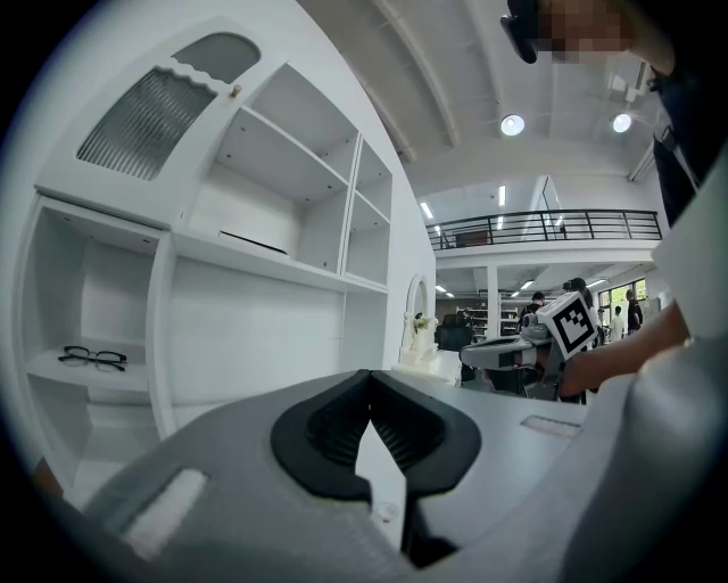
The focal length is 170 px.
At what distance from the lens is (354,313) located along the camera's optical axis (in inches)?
32.35

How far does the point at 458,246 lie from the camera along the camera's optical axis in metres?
4.197

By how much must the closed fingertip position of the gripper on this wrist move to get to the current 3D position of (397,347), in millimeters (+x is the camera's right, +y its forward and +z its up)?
(249, 1280, -456)

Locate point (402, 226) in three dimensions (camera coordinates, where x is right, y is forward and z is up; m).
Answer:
(0.327, 1.532, 0.570)

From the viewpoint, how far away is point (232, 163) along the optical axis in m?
0.392

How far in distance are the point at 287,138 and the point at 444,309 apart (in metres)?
5.907

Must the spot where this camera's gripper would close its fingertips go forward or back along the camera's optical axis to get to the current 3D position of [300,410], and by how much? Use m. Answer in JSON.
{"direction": "back", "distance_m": 0.053}

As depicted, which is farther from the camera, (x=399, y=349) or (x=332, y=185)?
(x=399, y=349)

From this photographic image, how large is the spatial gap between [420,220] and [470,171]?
3.683 meters

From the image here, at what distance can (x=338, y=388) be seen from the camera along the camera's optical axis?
7.9 cm

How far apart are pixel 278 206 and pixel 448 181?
5256mm

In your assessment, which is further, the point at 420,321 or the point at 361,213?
the point at 420,321

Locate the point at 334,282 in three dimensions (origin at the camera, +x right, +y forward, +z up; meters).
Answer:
(-0.105, 0.562, 0.015)

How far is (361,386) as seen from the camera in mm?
93

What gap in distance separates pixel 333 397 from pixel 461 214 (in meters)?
5.527

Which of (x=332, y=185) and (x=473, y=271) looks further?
(x=473, y=271)

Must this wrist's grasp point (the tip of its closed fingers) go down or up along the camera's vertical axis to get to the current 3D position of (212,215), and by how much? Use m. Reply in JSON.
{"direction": "up", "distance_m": 0.270}

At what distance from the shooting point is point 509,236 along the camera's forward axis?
133.09 inches

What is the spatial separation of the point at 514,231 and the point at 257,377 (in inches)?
206.45

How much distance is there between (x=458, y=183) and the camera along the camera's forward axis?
408.5 centimetres

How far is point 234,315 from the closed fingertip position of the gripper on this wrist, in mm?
556

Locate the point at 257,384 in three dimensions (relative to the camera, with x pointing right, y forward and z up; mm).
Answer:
(-383, 498, -341)

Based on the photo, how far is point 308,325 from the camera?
69.6 cm

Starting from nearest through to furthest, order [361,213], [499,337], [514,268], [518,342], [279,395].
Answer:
[279,395]
[518,342]
[499,337]
[361,213]
[514,268]

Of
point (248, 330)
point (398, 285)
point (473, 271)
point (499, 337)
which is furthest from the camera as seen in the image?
point (473, 271)

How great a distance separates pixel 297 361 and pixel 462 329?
2.396m

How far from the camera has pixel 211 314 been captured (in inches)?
15.92
